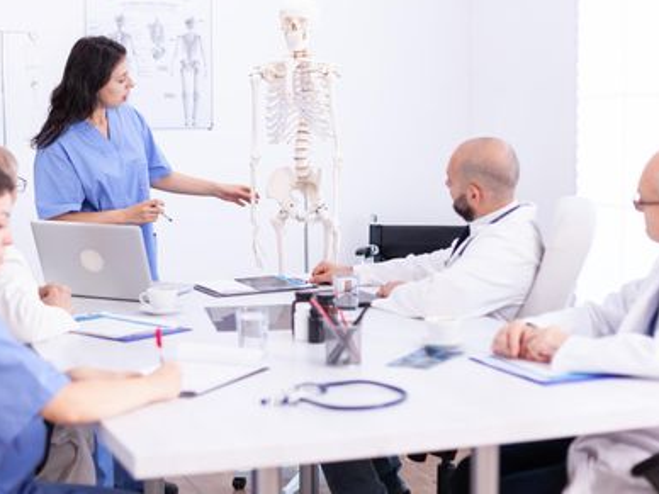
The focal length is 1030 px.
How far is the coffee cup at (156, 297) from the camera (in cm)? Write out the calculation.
Edges: (139, 297), (177, 297)
True span ≈ 9.6 cm
Apparent span = 177 − 139 = 38 px
Distance = focal length × true span / apparent span = 1030 × 9.6 / 38 = 260.2 cm
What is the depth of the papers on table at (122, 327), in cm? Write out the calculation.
Edges: (75, 317), (186, 332)
True span ≈ 25.9 cm
Apparent span = √((186 − 75)² + (332 − 317)²) = 112 px
Distance = focal length × true span / apparent span = 1030 × 25.9 / 112 = 238.2 cm
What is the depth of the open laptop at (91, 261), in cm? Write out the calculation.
Edges: (38, 258), (149, 265)
True span ≈ 30.2 cm
Apparent span = √((149 − 38)² + (265 − 258)²) = 111 px
Distance = focal length × true span / apparent span = 1030 × 30.2 / 111 = 280.2 cm
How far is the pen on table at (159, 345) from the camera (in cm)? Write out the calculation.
Edges: (159, 327), (161, 362)
True span ≈ 7.0 cm
Apparent span = √((161 − 159)² + (362 − 327)²) = 35 px
Distance = focal length × true span / apparent span = 1030 × 7.0 / 35 = 206.0 cm
